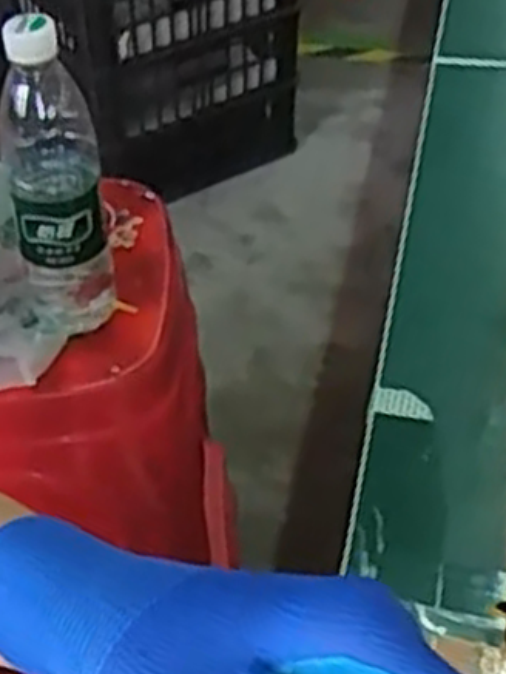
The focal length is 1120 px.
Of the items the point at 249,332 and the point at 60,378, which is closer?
the point at 60,378

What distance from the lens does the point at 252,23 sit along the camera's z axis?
1868mm

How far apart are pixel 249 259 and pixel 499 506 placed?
1.38m

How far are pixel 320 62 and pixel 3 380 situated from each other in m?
1.72

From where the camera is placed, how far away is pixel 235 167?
207.7cm

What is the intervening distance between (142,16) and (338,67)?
2.289ft

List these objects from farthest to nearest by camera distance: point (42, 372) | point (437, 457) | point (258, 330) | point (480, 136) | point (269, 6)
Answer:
point (269, 6)
point (258, 330)
point (42, 372)
point (480, 136)
point (437, 457)

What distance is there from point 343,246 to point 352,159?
10.19 inches

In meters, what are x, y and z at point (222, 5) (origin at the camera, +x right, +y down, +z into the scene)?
(-0.050, -0.529, 1.804)

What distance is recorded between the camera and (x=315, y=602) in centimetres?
27.9

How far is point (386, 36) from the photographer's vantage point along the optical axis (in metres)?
2.45

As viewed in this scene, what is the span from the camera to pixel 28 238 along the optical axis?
2.493 feet

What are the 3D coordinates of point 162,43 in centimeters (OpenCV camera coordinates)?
(-14.4, -46.2, 177.2)

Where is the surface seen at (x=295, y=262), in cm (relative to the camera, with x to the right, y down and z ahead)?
(6.7, -12.0, 182.7)

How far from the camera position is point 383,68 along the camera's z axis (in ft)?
7.60

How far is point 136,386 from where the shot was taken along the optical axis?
818 mm

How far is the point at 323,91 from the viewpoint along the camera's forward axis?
222.7 cm

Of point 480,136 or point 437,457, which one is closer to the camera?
point 437,457

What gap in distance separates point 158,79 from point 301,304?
436 mm

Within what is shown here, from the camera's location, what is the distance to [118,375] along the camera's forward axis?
2.576 feet

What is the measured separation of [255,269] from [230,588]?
59.83 inches

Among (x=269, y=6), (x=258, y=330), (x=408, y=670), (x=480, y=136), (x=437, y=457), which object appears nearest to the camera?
(x=408, y=670)
